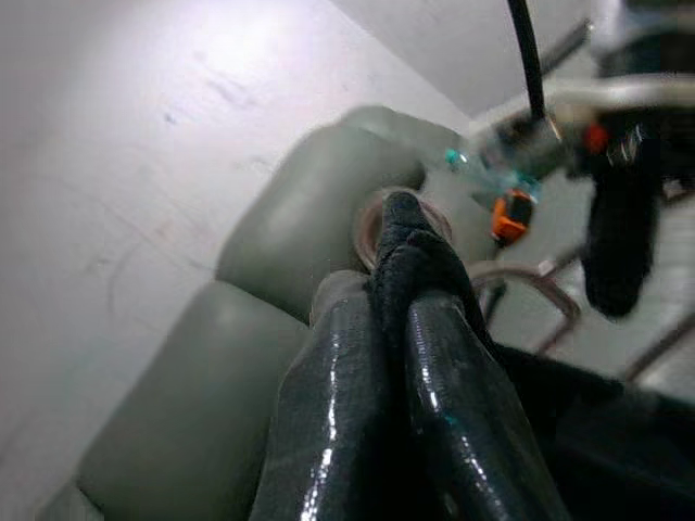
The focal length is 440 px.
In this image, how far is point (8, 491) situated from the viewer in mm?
920

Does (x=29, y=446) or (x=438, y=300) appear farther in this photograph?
(x=29, y=446)

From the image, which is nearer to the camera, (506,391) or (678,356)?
(506,391)

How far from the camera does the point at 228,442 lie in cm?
87.4

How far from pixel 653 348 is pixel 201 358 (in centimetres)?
78.0

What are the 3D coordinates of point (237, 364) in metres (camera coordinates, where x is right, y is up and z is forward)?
(-0.237, -0.214, 0.904)

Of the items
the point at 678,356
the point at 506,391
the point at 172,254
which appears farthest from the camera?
the point at 172,254

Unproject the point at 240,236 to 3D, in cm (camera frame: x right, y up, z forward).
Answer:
(-25.9, 5.6, 101.7)

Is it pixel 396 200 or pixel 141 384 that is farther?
pixel 141 384

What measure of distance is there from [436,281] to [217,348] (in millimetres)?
896

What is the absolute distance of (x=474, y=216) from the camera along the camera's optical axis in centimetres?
102.3

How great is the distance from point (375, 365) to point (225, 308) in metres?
0.931

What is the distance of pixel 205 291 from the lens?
0.988 meters

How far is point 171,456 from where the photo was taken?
86.2 centimetres

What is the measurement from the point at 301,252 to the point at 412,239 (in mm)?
902

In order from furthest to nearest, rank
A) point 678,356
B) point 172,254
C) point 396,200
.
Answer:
point 172,254
point 678,356
point 396,200

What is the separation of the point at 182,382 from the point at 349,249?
450mm

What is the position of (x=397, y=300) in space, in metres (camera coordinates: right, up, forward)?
(0.008, -0.007, 0.073)

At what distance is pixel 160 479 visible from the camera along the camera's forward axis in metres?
0.855

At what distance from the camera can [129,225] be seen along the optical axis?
110.1 centimetres

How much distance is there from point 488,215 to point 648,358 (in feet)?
1.803

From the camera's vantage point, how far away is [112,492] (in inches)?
33.67

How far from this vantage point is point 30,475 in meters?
0.933
